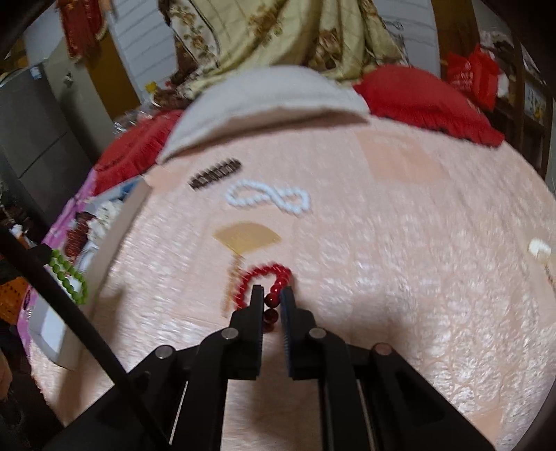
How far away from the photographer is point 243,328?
8.3cm

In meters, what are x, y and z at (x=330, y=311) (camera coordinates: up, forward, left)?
(-0.054, 0.144, -0.045)

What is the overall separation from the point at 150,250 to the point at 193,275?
8.6 cm

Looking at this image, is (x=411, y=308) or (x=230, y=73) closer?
(x=411, y=308)

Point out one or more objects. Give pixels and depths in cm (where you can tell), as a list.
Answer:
- fan pendant [246, 238]: 21.0 cm
- red bead bracelet [267, 278]

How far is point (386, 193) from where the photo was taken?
0.203 m

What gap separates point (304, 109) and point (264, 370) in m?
0.357

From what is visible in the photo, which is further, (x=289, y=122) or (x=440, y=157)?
(x=289, y=122)

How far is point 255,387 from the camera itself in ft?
0.391

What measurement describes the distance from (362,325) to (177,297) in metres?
0.162

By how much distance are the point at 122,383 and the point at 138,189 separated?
0.347 metres

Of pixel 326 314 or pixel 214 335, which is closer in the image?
pixel 214 335

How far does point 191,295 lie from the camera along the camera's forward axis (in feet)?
0.595

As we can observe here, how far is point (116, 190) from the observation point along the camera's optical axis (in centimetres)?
34.6

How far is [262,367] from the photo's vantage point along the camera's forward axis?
0.128 meters

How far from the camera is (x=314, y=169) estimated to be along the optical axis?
258 mm

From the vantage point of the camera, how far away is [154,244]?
0.791 feet

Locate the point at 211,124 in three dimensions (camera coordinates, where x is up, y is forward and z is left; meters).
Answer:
(0.211, 0.349, 0.107)
